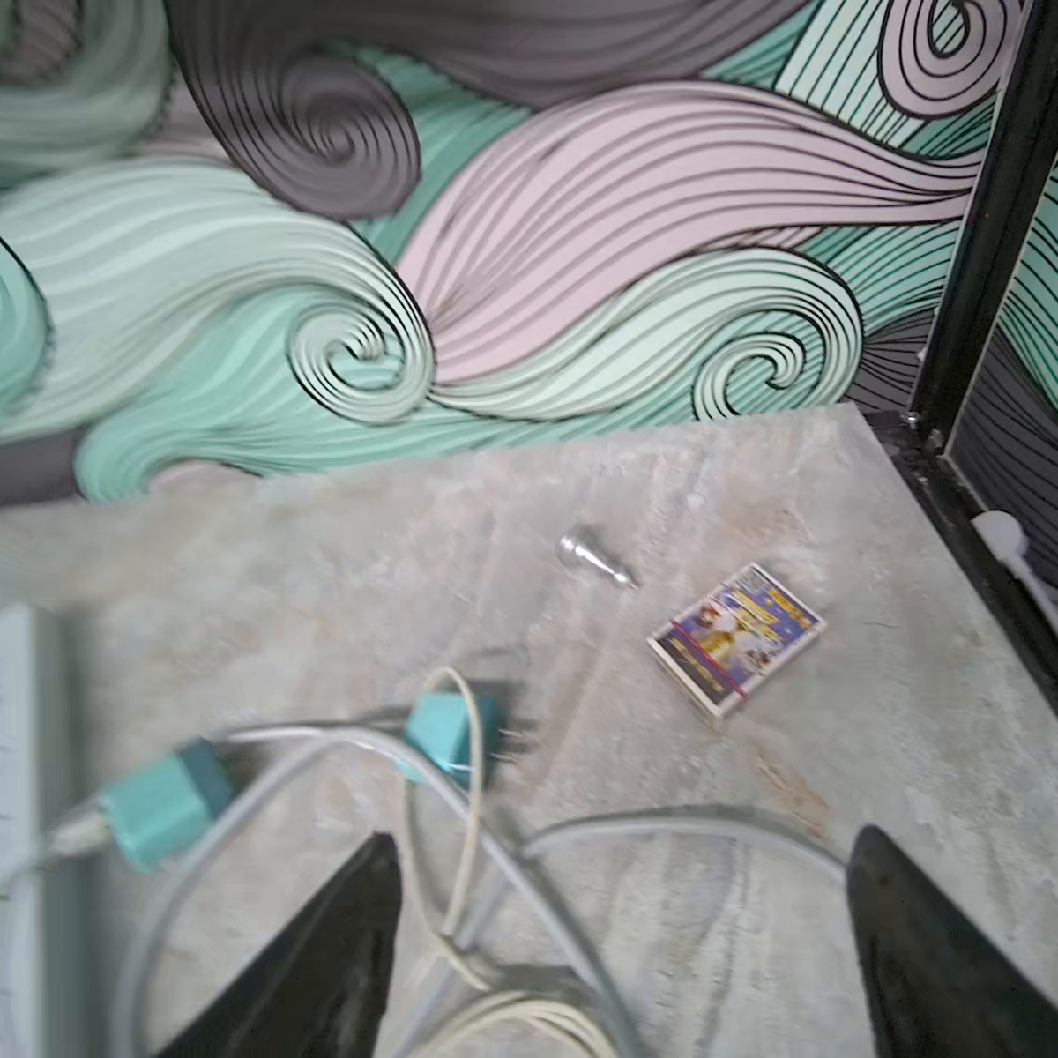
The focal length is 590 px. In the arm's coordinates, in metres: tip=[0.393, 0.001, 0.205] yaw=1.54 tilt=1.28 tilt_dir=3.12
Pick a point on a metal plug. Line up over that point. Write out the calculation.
Metal plug: pixel (597, 559)
Going straight down, the gripper lands: below the picture
Offset right in the picture ~ -0.019 m
Offset up in the picture ~ 0.246 m
Picture right, in the arm's axes = (cos(yaw), sin(yaw)) = (cos(1.54), sin(1.54)) = (0.031, 1.000)
Picture up, in the arm's axes = (-sin(yaw), cos(yaw)) = (-1.000, 0.031)
Move = offset right * picture right + offset up * picture up = -0.019 * (0.031, 1.000) + 0.246 * (-1.000, 0.031) = (-0.247, -0.011) m
Goal = tip + move = (0.393, 0.001) + (-0.247, -0.011) = (0.146, -0.010) m
Distance to move = sqrt((-0.247)**2 + (-0.011)**2) = 0.247 m
Lined up before moving (within 0.02 m)? 0.247 >= 0.02, so no
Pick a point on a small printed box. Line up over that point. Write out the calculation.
Small printed box: pixel (735, 637)
Going straight down, the gripper lands: below the picture
Offset right in the picture ~ 0.065 m
Offset up in the picture ~ 0.182 m
Picture right, in the arm's axes = (cos(yaw), sin(yaw)) = (cos(1.54), sin(1.54)) = (0.031, 1.000)
Picture up, in the arm's axes = (-sin(yaw), cos(yaw)) = (-1.000, 0.031)
Move = offset right * picture right + offset up * picture up = 0.065 * (0.031, 1.000) + 0.182 * (-1.000, 0.031) = (-0.180, 0.071) m
Goal = tip + move = (0.393, 0.001) + (-0.180, 0.071) = (0.213, 0.072) m
Distance to move = sqrt((-0.180)**2 + 0.071**2) = 0.193 m
Lined up before moving (within 0.02 m)? 0.193 >= 0.02, so no
